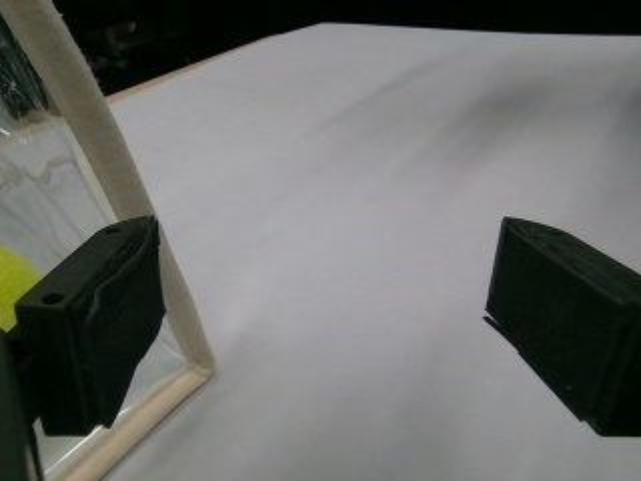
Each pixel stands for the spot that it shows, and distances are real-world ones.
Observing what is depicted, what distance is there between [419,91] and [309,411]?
33.9 cm

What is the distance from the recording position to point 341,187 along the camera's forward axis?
0.902ft

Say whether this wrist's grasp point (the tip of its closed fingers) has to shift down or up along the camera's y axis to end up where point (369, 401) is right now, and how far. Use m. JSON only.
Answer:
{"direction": "down", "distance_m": 0.050}

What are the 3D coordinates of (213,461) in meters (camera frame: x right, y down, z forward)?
(-0.035, 0.072, 0.138)

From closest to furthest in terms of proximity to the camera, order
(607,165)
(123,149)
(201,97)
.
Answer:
1. (123,149)
2. (607,165)
3. (201,97)

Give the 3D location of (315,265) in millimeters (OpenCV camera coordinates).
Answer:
(-3, 12, 215)

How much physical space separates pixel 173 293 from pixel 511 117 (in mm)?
307

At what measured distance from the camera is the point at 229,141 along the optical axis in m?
0.343

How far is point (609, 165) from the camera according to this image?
27.7 centimetres

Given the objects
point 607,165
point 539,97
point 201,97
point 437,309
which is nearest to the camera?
point 437,309

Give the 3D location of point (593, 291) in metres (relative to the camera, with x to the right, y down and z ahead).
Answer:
(0.043, 0.008, 0.070)

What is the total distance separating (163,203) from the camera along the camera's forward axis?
0.888ft

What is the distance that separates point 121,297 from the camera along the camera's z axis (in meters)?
0.078

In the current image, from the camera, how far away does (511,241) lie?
0.088m

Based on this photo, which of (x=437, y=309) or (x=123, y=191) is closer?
(x=123, y=191)

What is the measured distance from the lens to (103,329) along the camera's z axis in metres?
0.071

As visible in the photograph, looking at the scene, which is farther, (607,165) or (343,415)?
(607,165)

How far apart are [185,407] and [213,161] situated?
0.203m

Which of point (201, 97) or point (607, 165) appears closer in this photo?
point (607, 165)

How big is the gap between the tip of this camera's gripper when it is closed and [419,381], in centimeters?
7.2

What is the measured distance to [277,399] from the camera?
0.511 ft

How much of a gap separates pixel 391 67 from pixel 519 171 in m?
0.252

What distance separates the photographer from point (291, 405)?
0.153 metres

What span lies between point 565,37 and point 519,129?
289 millimetres

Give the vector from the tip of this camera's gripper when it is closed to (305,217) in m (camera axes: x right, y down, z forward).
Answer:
(-0.013, -0.020, 0.136)

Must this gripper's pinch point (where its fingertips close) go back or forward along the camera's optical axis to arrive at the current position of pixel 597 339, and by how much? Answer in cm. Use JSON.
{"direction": "back", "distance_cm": 4.3}

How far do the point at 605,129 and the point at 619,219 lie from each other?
11.9 cm
